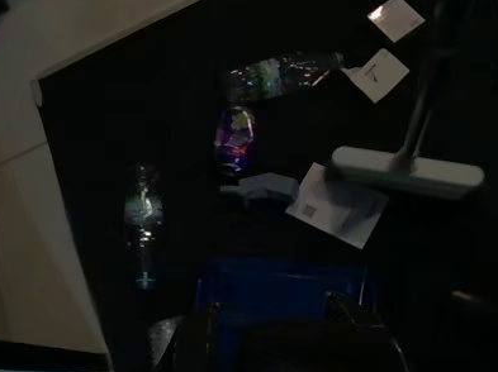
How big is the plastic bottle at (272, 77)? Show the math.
Physical size: about 18.3 cm
Edges: (225, 89), (342, 60)
Size in pixels = sqrt((342 - 225)^2 + (89 - 60)^2) = 121 px
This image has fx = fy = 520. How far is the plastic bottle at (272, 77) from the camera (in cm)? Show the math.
Depth = focal length * physical size / size in pixels = 520 * 18.3 / 121 = 78.6 cm
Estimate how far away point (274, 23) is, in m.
0.828
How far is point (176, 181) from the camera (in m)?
0.792
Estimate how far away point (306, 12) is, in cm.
82.1
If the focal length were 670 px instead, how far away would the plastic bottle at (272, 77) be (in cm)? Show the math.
Depth = focal length * physical size / size in pixels = 670 * 18.3 / 121 = 101.3 cm
